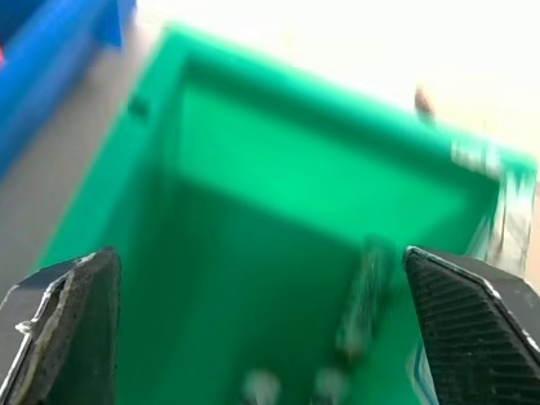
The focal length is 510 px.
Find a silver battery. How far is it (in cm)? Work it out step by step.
Location: (360, 314)
Edges: (348, 358), (381, 239)
Span in pixels = sqrt((381 - 348)^2 + (358 - 239)^2) = 123 px
True span ≈ 5.0 cm
Distance from the camera = focal length * true span / span in pixels = 510 * 5.0 / 123 = 20.7 cm
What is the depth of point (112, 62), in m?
0.24
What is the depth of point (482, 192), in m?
0.16
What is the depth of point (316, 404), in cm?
18.6
